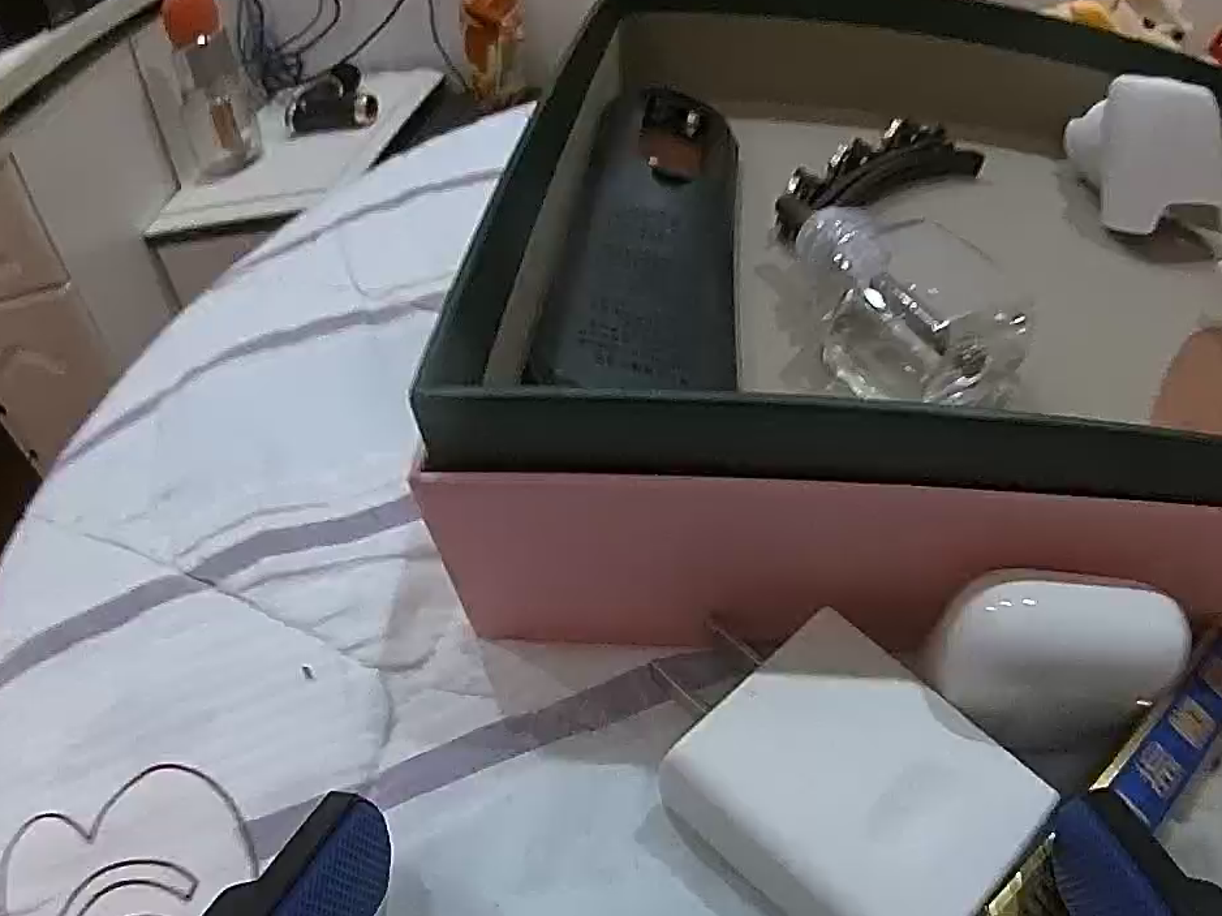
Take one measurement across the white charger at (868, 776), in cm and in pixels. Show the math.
True span: about 4.0 cm
Opposite edges: (768, 900), (936, 695)
Span in the image = sqrt((936 - 768)^2 + (900 - 695)^2) = 265 px
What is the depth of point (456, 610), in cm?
14.5
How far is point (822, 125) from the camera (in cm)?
26.1
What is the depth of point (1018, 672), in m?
0.110
